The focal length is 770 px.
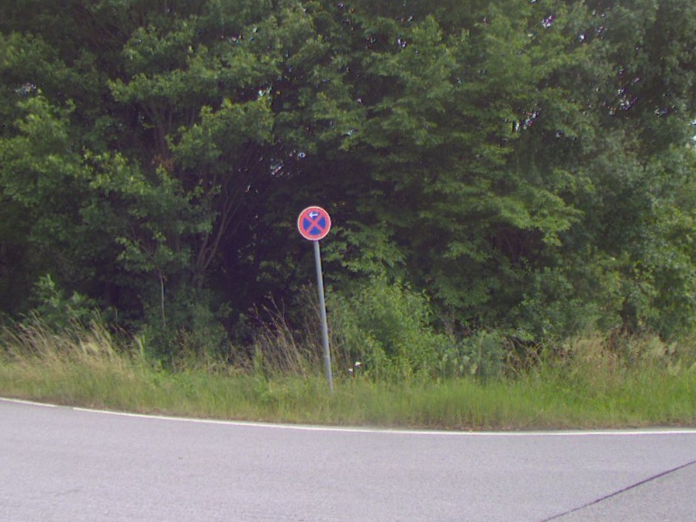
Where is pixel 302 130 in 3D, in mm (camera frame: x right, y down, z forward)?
(-782, -2064, 12820)

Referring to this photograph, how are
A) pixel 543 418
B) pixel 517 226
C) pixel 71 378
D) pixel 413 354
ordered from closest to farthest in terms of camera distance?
pixel 543 418, pixel 71 378, pixel 413 354, pixel 517 226

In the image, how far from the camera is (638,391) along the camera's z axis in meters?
10.2

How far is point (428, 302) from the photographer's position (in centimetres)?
1317

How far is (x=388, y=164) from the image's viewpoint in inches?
511

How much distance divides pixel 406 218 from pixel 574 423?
489cm

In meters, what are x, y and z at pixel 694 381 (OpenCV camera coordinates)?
(4.25, 1.46, 10.44)

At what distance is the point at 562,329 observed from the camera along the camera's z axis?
44.1ft

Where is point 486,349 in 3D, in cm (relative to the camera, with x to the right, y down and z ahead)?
(195, 123, 1153)

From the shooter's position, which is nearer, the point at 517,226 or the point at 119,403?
the point at 119,403

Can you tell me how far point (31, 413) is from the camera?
27.7 feet

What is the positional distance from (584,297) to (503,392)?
4.24m

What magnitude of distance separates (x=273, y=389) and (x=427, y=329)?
2700 mm

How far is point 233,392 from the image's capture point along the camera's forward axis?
9.37m

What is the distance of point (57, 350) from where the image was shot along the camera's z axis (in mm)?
10518

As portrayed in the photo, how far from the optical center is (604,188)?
14.1m

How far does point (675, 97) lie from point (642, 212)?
274 cm

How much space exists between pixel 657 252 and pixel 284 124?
25.9ft

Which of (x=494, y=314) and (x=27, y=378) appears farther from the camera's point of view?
(x=494, y=314)

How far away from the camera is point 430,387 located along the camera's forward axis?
31.7 feet

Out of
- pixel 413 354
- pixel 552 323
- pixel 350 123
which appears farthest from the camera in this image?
pixel 552 323

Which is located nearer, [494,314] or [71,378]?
[71,378]

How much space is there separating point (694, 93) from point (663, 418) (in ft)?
27.8
